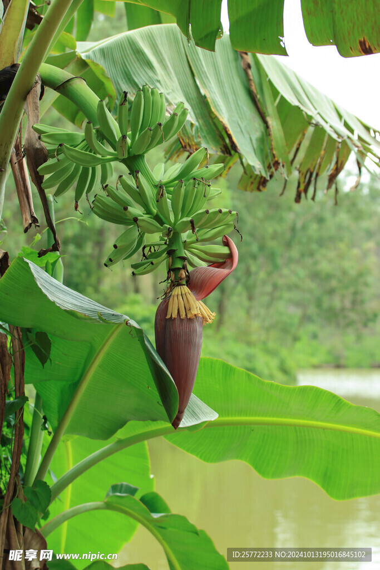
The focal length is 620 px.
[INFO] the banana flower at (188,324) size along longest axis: 30.0 cm
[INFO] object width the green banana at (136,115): 2.0 cm
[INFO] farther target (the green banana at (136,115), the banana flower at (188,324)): The green banana
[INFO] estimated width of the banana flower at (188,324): 7.3 cm
